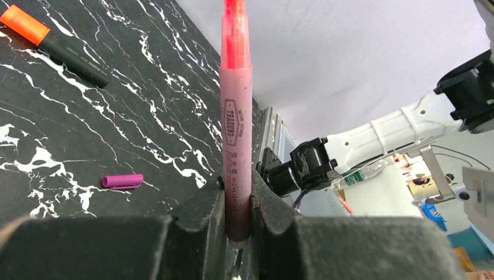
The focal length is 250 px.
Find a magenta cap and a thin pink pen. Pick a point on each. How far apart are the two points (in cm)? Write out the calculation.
Magenta cap: pixel (122, 181), depth ≈ 26.4 cm
Thin pink pen: pixel (236, 116), depth ≈ 8.8 cm
Difference in the image plane ≈ 13.3 cm
Depth difference = 26.4 - 8.8 = 17.6 cm
Straight-line distance = √(difference in the image plane² + depth difference²) = √(13.3² + 17.6²) = 22.1 cm
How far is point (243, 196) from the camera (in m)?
0.103
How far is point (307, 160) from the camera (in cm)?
46.4
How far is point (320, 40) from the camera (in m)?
0.625
